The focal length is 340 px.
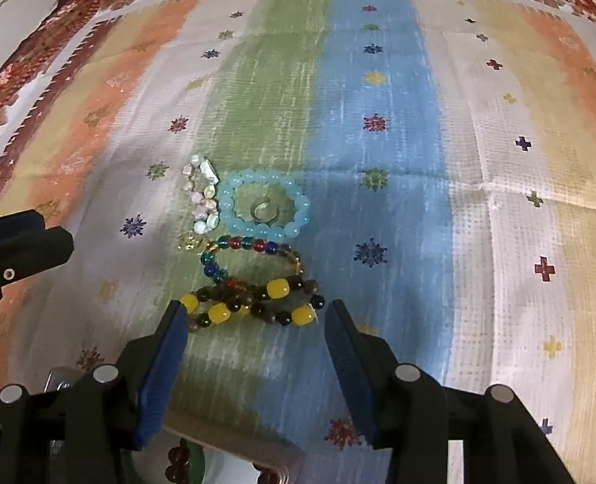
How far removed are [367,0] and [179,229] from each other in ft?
1.321

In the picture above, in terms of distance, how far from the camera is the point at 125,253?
0.248m

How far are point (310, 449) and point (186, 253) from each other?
6.51 inches

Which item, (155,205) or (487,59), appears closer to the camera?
(155,205)

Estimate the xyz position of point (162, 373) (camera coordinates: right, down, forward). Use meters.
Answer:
(-0.036, 0.036, 0.081)

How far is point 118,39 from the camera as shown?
17.06 inches

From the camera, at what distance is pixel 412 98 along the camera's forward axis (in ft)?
0.913

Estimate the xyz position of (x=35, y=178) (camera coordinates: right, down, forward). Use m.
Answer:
(-0.316, -0.075, 0.311)

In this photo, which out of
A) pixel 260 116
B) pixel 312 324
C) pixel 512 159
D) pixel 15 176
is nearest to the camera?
pixel 312 324

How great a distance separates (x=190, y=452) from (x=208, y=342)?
0.076 metres

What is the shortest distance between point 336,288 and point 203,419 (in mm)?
123

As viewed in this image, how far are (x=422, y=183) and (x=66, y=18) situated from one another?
2.906 ft

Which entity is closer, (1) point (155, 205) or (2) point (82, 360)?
(2) point (82, 360)

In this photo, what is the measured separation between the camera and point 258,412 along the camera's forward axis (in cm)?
18.9

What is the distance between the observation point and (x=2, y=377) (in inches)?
7.80

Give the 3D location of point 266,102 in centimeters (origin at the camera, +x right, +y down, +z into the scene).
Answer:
(-2.8, -13.3, 30.1)

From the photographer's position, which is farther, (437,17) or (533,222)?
(437,17)

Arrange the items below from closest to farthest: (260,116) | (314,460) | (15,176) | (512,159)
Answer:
(314,460), (512,159), (260,116), (15,176)

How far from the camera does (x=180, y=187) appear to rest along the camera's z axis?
0.271m

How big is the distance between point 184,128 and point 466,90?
0.928 ft

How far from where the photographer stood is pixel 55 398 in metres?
0.061

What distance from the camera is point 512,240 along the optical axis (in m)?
0.213

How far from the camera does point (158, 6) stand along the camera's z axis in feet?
1.521
